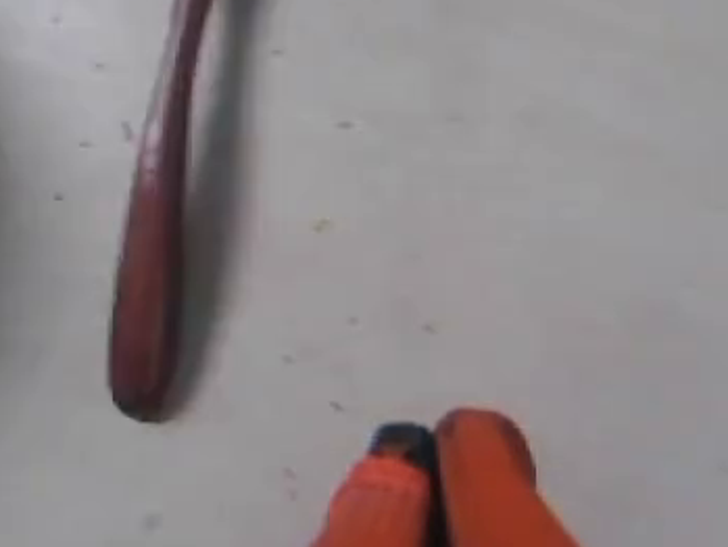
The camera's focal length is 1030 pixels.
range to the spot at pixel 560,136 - 8.8in
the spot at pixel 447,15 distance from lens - 9.0in
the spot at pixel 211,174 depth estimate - 9.6in
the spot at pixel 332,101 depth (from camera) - 9.3in
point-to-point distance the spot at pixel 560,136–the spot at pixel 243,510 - 4.4in
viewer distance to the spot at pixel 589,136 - 8.8in
